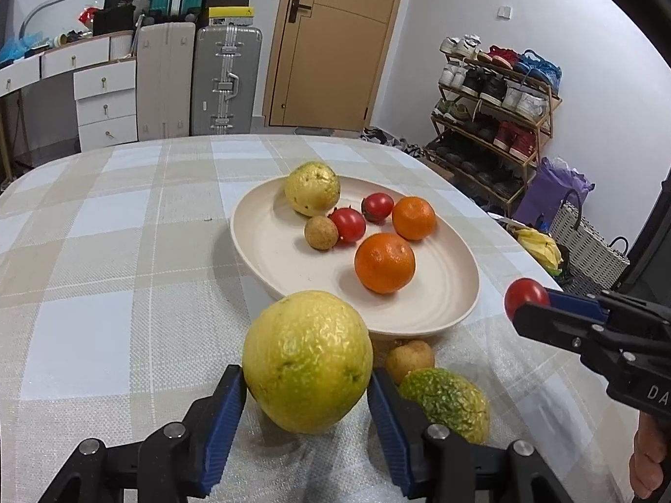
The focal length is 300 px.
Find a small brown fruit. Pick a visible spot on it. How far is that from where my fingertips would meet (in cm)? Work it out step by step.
Where the fingertips would meet: at (305, 372), depth ≈ 13.1 cm
Small brown fruit: at (320, 231), depth ≈ 21.7 cm
Ahead = object depth - fingertip depth = 21.7 - 13.1 = 8.6 cm
Right of the fingertips ≈ 1.1 cm
Down from the fingertips ≈ -8.1 cm
Total distance = √(ahead² + right² + down²) = √(8.6² + 1.1² + (-8.1)²) = 11.9 cm
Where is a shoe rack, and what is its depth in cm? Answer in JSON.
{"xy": [508, 115], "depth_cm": 101.7}
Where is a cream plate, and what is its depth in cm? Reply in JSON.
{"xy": [266, 229], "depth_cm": 23.8}
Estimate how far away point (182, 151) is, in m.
0.353
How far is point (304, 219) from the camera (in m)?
0.258
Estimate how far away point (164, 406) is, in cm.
13.0
